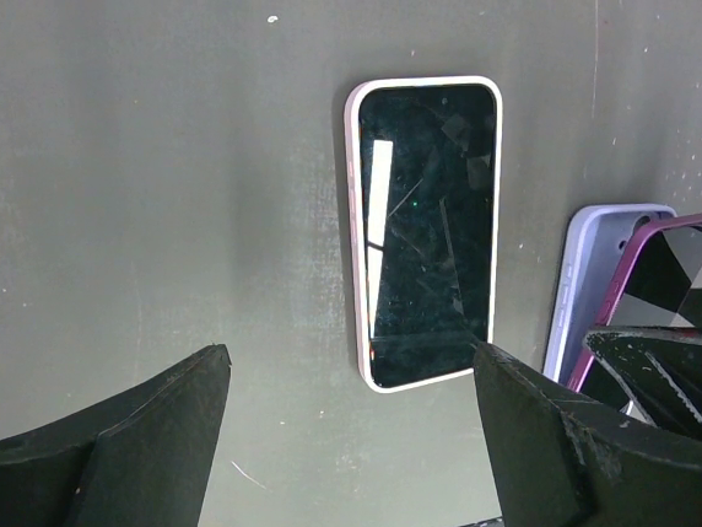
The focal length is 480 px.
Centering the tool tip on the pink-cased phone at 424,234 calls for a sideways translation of 3.5 cm right.
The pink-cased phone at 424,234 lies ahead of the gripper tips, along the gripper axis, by 8.9 cm.
